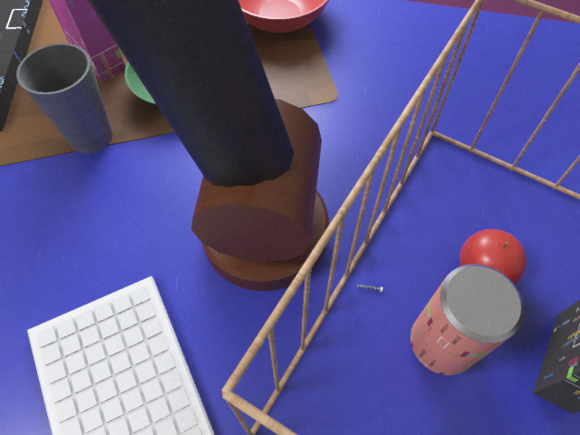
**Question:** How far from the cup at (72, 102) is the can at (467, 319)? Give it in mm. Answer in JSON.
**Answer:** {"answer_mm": 447}

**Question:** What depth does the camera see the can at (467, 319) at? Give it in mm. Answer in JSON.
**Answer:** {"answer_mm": 383}

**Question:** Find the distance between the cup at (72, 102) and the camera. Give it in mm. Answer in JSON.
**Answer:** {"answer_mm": 529}

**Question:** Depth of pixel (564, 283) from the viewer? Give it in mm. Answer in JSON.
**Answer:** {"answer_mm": 529}

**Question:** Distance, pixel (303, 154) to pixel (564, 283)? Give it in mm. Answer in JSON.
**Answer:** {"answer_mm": 321}

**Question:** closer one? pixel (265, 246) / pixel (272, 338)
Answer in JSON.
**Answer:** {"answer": "pixel (272, 338)"}

